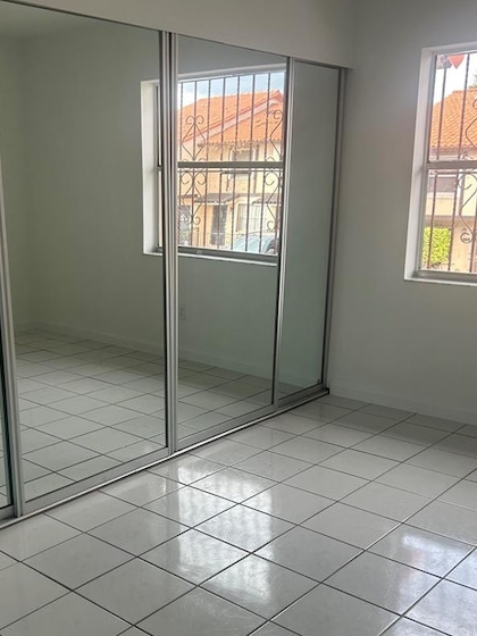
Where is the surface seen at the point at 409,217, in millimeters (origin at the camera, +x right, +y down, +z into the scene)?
(1029, -601, 4436)

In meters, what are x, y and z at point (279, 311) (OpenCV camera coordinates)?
(0.25, -0.03, 4.32)

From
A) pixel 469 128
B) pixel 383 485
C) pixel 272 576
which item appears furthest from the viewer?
pixel 469 128

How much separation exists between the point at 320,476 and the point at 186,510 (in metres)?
0.76

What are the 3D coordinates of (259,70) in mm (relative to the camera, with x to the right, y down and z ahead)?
(107, -1312, 3921)

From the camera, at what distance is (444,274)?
4428 mm

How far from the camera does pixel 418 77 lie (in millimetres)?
4328

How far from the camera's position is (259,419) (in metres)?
4.34

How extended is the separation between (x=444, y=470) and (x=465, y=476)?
10 centimetres

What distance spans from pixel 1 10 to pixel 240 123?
1457mm

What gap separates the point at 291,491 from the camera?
3.34 meters

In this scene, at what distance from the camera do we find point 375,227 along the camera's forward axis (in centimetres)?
459

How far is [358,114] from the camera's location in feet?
15.0

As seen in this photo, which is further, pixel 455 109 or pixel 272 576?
pixel 455 109

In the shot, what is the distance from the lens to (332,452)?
12.6ft

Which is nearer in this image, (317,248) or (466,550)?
(466,550)

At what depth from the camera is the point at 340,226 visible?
473 cm

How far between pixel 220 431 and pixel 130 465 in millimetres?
732

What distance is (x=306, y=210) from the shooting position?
4.46 meters

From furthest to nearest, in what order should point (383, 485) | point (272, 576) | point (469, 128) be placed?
point (469, 128) → point (383, 485) → point (272, 576)

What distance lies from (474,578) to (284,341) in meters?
2.08

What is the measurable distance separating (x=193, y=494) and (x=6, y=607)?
3.70 ft
